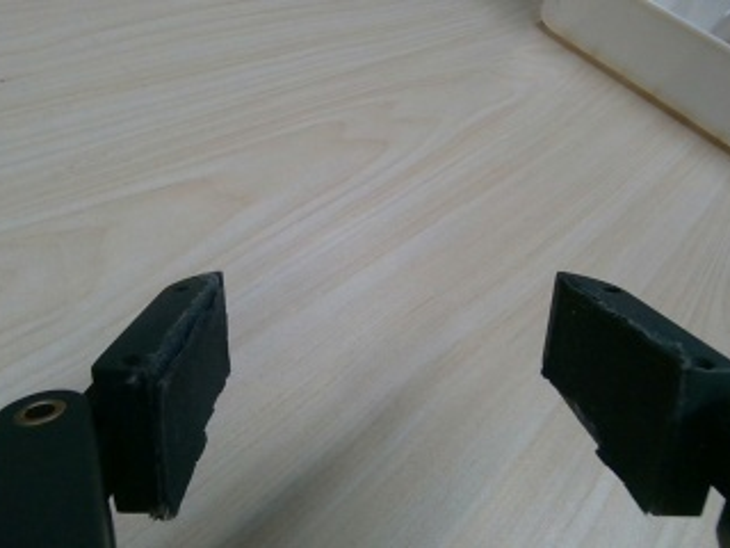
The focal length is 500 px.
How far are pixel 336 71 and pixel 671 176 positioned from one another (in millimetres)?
203

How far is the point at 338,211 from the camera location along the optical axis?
20.4 cm

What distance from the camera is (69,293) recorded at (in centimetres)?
15.1

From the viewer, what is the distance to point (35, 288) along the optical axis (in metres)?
0.15

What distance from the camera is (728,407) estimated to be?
6.9 cm

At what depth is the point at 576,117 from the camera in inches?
12.05

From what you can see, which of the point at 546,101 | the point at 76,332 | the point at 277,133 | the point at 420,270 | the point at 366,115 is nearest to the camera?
the point at 76,332

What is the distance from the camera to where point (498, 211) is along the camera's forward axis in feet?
0.76

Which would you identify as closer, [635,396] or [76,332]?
[635,396]

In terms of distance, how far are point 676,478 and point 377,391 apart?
3.82 inches

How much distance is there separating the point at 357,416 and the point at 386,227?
0.274 ft

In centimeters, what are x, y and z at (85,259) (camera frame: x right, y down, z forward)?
(-9.3, -0.5, 15.9)

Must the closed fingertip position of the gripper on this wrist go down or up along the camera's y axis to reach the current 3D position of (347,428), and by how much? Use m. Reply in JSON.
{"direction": "down", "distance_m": 0.039}

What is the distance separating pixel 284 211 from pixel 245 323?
0.05m

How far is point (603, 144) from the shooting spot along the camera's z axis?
0.967 feet

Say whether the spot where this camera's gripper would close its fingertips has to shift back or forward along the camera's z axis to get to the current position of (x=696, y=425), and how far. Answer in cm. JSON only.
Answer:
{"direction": "back", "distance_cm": 4.4}

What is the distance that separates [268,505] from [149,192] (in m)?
0.12

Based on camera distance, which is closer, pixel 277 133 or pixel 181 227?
pixel 181 227

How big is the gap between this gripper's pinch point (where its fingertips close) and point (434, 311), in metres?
0.08

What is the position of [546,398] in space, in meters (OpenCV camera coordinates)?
(0.064, 0.044, 0.177)

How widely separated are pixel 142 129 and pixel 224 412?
0.13 metres

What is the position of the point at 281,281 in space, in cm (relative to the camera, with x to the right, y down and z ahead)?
(-3.0, 0.3, 17.5)

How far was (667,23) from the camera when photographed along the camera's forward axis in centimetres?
31.3

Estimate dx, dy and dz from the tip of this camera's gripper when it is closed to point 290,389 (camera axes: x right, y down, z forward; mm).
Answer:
(-28, 28, 39)

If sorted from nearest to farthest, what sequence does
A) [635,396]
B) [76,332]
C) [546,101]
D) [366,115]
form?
[635,396] → [76,332] → [366,115] → [546,101]

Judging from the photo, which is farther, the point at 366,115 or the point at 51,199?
the point at 366,115

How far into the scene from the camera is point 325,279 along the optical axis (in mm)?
182
